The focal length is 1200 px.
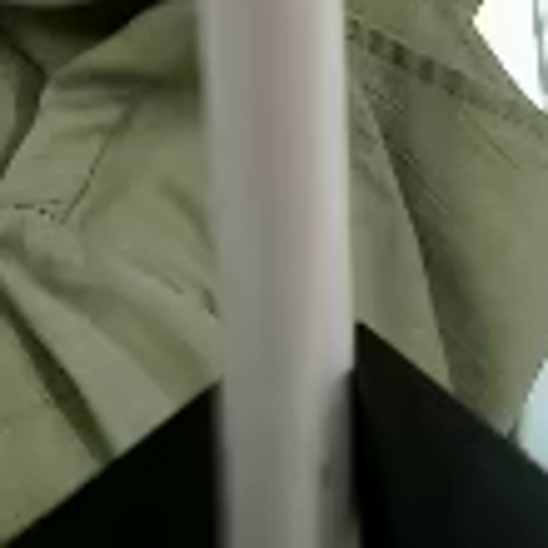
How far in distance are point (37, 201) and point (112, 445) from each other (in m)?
0.051

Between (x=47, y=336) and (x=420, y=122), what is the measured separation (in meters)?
0.101

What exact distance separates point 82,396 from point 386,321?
0.233 feet

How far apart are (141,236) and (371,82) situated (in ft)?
0.224

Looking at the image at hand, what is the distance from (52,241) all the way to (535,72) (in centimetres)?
13.0

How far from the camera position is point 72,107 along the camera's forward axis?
0.779 feet

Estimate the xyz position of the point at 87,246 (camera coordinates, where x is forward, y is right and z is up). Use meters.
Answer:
(0.234, -0.036, 0.005)

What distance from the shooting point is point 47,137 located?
23.5 centimetres

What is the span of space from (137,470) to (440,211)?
0.649ft

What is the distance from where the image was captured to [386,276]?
0.259 metres

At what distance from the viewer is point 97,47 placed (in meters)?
0.238

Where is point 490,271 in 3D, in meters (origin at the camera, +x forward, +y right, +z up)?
(0.272, 0.049, 0.001)

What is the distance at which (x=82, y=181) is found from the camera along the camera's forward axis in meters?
0.237

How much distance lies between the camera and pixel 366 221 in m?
0.260

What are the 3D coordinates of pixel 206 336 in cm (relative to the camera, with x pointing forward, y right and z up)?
(23.2, -1.3, -1.2)

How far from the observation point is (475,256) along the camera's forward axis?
0.892ft

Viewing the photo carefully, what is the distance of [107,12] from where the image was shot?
0.795ft

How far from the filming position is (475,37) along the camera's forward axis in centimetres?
28.3
